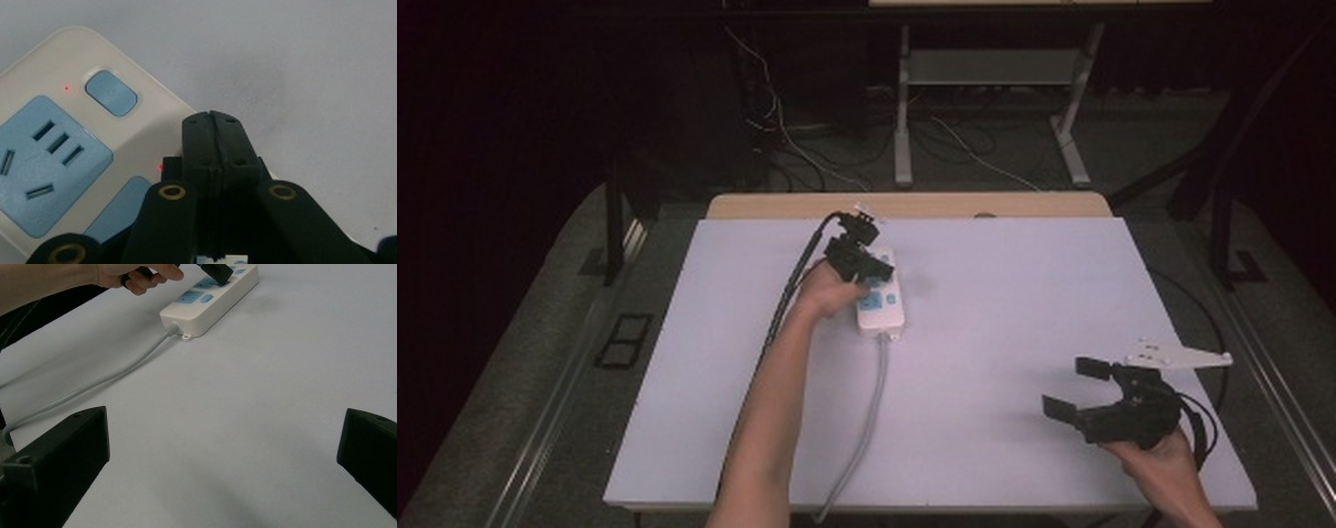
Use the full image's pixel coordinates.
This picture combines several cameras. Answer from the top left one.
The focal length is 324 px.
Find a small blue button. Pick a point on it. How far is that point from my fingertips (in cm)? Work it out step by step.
Where the fingertips would meet: at (208, 138), depth: about 11.2 cm
Small blue button: at (111, 91), depth: about 11.6 cm
Ahead = object depth - fingertip depth = 11.6 - 11.2 = 0.4 cm
Right of the fingertips: about -3.4 cm
Down from the fingertips: about -1.6 cm
Straight-line distance = sqrt(ahead^2 + right^2 + down^2) = sqrt(0.4^2 + (-3.4)^2 + (-1.6)^2) = 3.8 cm
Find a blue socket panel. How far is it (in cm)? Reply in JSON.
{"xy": [36, 165], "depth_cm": 10.1}
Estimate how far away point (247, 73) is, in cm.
16.5
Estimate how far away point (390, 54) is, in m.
0.191
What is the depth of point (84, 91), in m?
0.113
